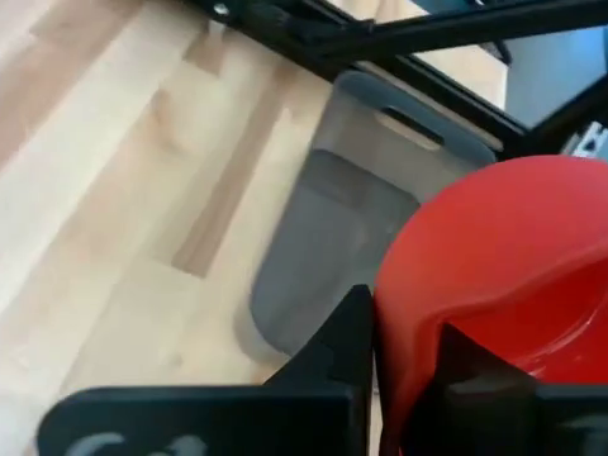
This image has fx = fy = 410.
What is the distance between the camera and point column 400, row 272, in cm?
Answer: 9.4 centimeters
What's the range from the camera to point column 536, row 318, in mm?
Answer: 124 millimeters
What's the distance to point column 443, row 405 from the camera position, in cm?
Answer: 5.8 centimeters
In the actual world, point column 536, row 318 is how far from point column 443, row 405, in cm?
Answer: 8.6 centimeters
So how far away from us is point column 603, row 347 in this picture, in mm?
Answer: 121 millimeters
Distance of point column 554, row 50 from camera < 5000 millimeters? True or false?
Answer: True
